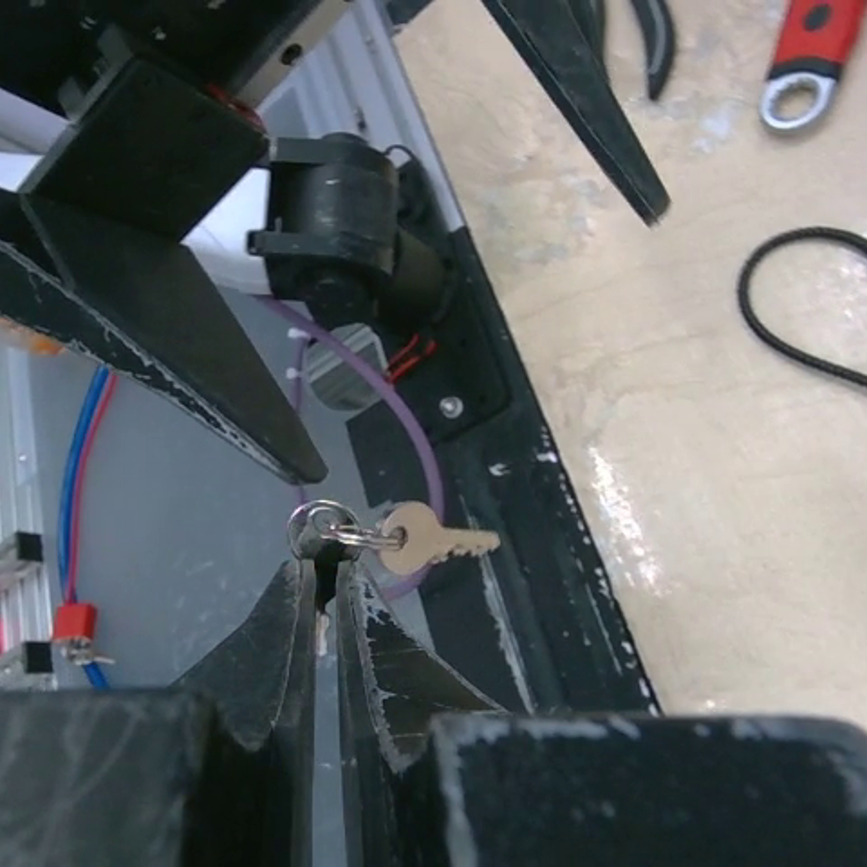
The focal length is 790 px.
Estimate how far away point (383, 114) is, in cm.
57.9
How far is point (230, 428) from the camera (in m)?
0.18
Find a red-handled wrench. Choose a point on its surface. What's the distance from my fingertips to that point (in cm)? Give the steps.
Where the fingertips would meet: pixel (329, 583), depth ≈ 14.8 cm
Red-handled wrench: pixel (817, 64), depth ≈ 37.8 cm
Ahead = object depth - fingertip depth = 37.8 - 14.8 = 23.0 cm
Right of the fingertips ≈ 23.5 cm
Down from the fingertips ≈ -21.1 cm
Total distance = sqrt(ahead^2 + right^2 + down^2) = sqrt(23.0^2 + 23.5^2 + (-21.1)^2) = 39.1 cm
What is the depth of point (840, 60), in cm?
37.5
